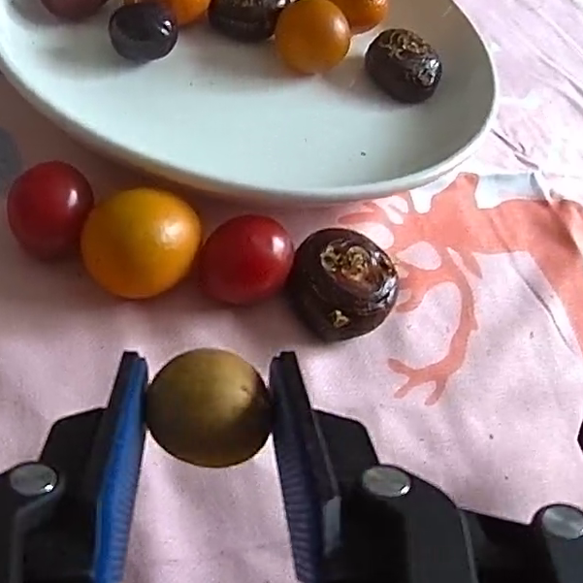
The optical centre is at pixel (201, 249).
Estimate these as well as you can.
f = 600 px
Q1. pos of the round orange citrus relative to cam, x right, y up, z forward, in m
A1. -0.020, -0.008, 0.182

